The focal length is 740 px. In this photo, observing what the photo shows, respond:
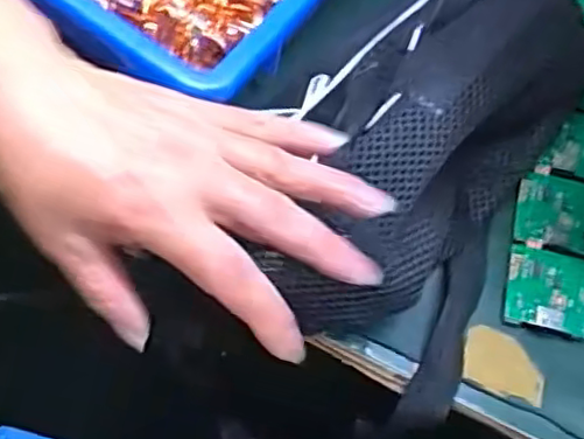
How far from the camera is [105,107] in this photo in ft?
0.91

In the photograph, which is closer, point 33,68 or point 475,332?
point 33,68

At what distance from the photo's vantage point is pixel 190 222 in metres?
0.27

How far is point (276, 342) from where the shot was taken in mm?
277

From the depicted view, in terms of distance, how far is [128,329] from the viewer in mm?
304

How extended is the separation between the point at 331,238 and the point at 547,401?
0.17 metres

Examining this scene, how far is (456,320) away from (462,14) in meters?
0.16

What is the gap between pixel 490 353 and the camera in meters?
0.39

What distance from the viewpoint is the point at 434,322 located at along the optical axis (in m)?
0.39

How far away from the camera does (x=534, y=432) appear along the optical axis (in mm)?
374

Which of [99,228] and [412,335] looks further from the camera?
[412,335]

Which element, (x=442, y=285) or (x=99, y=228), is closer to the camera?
(x=99, y=228)

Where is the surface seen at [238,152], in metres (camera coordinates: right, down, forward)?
(-0.021, -0.027, 0.292)

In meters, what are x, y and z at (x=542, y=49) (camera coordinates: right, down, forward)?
(0.129, -0.087, 0.388)

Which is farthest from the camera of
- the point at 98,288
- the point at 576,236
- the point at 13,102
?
the point at 576,236

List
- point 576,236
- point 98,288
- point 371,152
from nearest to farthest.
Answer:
1. point 98,288
2. point 371,152
3. point 576,236

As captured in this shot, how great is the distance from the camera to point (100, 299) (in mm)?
294

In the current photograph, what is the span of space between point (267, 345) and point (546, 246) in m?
0.20

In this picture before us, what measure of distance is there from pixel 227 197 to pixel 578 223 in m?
0.22

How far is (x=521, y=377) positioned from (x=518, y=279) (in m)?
0.05

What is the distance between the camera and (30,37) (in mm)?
276

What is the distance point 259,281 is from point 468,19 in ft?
0.66

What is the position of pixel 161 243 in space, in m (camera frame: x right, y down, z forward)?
(-0.048, 0.009, 0.270)
